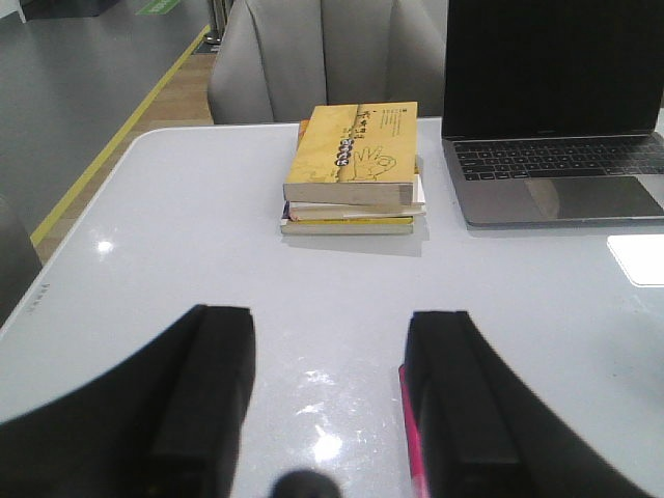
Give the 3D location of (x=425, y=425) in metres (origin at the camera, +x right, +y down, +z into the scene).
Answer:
(0.017, 0.036, 0.092)

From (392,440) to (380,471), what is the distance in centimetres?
2.6

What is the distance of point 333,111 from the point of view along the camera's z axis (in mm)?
709

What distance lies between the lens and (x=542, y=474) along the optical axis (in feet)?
0.219

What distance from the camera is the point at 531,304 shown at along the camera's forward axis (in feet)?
1.596

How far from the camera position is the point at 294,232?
23.21 inches

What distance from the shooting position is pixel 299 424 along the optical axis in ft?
1.306

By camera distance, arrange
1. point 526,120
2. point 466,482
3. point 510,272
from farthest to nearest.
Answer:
point 526,120, point 510,272, point 466,482

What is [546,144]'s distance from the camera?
2.334ft

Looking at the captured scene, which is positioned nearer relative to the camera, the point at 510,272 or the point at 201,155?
the point at 510,272

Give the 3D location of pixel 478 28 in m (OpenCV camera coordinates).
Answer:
(0.191, -0.258, 0.671)

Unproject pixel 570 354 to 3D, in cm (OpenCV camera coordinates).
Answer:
(20.3, 11.0, 43.9)

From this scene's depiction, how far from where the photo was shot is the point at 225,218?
24.64 inches

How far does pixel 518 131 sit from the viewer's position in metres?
0.735

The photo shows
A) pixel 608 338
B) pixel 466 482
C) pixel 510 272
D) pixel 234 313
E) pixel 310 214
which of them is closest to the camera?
pixel 466 482

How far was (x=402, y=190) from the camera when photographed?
1.799ft

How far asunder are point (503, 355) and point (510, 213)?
203mm

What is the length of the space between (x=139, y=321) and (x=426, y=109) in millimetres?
718

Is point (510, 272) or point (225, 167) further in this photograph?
point (225, 167)

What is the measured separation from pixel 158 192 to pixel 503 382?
65.3cm

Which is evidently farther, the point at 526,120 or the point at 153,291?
the point at 526,120

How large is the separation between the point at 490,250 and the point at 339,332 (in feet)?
0.647

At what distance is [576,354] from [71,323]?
1.529 ft
